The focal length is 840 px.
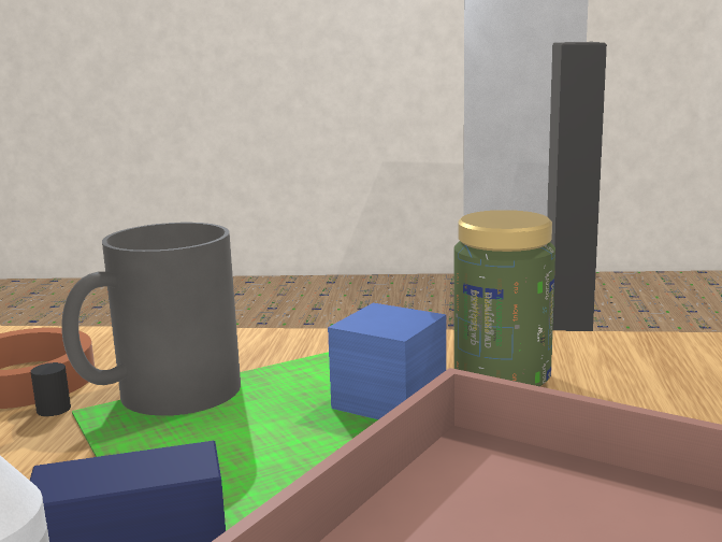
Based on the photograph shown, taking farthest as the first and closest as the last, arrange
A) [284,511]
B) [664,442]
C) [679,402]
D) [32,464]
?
[679,402] > [32,464] > [664,442] > [284,511]

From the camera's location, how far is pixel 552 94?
201.2cm

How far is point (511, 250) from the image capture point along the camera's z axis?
539 mm

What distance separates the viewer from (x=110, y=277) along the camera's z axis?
53.9 cm

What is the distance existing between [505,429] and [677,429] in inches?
4.01

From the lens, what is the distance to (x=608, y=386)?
1.912 ft

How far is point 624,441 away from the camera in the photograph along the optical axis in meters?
0.461

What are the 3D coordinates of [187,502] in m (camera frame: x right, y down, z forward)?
(-0.083, 0.110, 0.401)

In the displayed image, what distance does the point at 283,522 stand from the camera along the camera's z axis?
380 millimetres

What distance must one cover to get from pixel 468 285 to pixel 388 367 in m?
0.080

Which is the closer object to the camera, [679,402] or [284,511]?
[284,511]

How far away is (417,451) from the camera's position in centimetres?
48.3

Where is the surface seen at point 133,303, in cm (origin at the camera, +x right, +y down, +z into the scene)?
(-14.5, 2.1, 53.9)

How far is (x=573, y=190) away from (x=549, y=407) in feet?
4.952

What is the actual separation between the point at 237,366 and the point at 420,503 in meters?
0.201

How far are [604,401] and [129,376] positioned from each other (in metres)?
0.305

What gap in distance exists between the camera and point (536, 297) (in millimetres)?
548

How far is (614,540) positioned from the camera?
15.72 inches

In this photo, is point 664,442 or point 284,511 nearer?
point 284,511

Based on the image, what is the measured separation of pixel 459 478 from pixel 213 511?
137 mm

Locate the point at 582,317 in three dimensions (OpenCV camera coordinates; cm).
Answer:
(53.4, 11.2, 199.8)

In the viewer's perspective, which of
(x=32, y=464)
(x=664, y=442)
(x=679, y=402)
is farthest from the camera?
(x=679, y=402)
